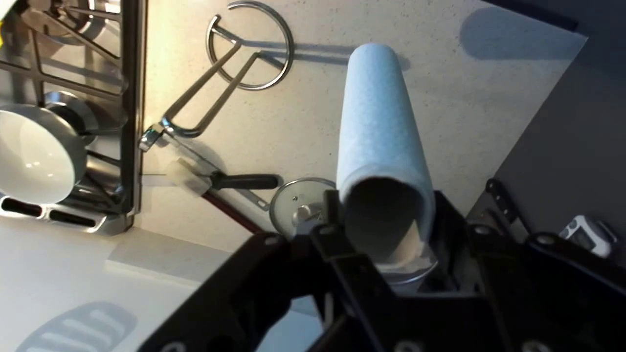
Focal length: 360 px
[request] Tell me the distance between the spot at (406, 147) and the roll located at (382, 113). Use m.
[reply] 0.032 m
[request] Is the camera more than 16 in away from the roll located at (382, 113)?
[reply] no
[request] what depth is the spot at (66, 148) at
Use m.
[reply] 0.572 m
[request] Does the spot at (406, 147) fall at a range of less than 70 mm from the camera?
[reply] no
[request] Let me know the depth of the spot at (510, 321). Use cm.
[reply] 7.6 cm
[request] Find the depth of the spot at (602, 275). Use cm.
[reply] 10.1 cm
